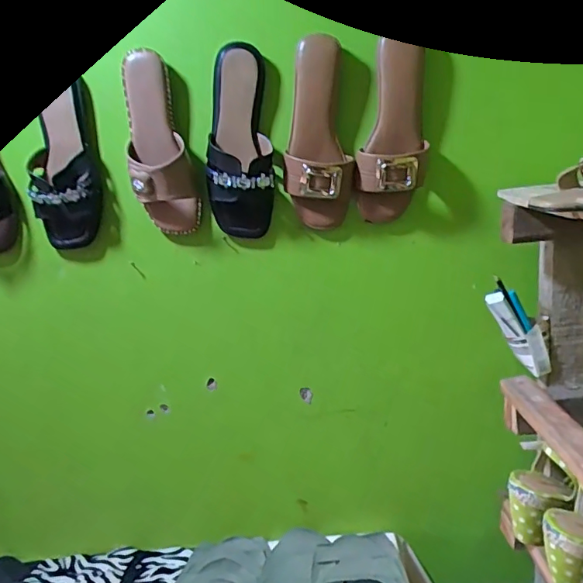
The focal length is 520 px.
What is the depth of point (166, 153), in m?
0.676
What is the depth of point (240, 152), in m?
0.693
